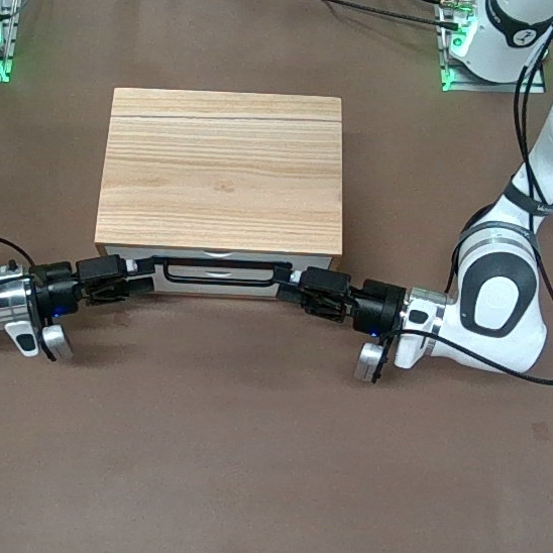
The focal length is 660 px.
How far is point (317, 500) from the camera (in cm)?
101.6
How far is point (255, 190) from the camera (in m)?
0.95
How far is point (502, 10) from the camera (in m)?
1.13
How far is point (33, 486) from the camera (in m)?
1.02
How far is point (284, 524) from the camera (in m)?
1.00
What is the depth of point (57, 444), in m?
1.04
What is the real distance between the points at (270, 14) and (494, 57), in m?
0.43
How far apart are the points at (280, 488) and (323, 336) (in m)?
0.26
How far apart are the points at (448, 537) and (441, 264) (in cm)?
44.6
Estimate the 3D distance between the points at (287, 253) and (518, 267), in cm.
30.0
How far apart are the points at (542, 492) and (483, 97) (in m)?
0.72
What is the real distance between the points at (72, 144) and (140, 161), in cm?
32.1
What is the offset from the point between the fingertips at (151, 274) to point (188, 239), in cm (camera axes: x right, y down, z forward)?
5.4, -4.8, -2.8
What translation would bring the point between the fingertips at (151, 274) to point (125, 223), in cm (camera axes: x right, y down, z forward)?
-3.5, -7.2, -2.0
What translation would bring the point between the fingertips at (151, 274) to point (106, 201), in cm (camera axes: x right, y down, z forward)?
-6.4, -10.5, -1.1
